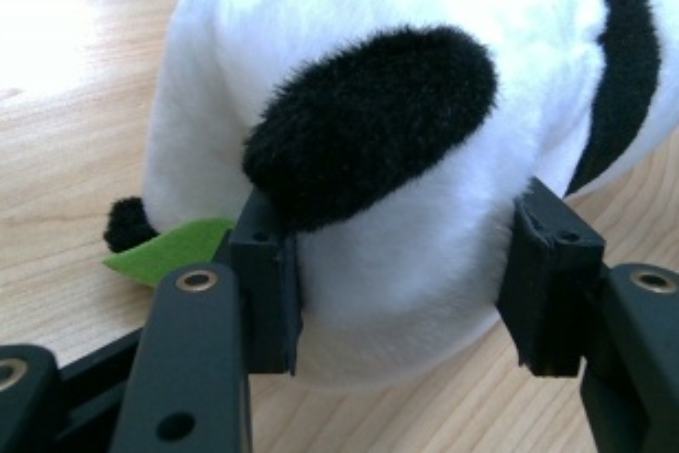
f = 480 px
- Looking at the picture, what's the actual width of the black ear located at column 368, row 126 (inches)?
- about 1.1 inches
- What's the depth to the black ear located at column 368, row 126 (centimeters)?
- about 9.2 centimeters
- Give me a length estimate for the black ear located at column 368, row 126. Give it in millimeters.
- about 53 millimeters
